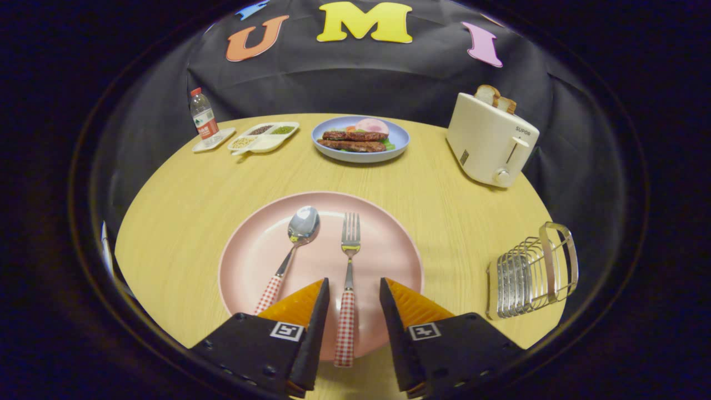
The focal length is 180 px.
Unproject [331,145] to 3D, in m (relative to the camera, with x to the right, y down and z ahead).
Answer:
(-0.053, -0.121, 0.306)

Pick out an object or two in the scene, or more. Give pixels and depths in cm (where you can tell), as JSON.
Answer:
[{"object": "white toaster", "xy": [488, 142], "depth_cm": 22.8}, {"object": "water bottle", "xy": [204, 118]}, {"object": "divided white dish", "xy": [264, 136], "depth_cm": 34.7}, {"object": "wire cutlery holder", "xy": [531, 271]}, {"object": "blue plate", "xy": [400, 146]}, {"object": "fork", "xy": [348, 266], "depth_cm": 17.2}]

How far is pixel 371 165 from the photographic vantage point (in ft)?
1.03

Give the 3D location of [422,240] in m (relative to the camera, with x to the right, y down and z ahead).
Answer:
(0.077, 0.051, 0.208)

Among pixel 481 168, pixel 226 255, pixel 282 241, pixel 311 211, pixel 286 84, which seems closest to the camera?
pixel 226 255

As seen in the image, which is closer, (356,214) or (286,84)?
(356,214)

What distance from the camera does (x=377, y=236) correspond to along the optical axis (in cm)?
19.9

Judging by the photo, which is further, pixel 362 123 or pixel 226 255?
pixel 362 123

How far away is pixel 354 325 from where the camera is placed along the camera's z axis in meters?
0.13

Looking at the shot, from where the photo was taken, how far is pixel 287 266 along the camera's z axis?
162 millimetres

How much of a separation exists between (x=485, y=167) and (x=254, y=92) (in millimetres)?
826

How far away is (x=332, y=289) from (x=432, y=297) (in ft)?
0.35

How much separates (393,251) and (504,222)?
214 millimetres

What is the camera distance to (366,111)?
1.858 ft

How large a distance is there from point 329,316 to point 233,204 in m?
0.23

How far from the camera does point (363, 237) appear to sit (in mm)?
199

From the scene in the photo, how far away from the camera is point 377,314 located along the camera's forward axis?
13.6 centimetres

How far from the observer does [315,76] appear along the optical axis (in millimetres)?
458
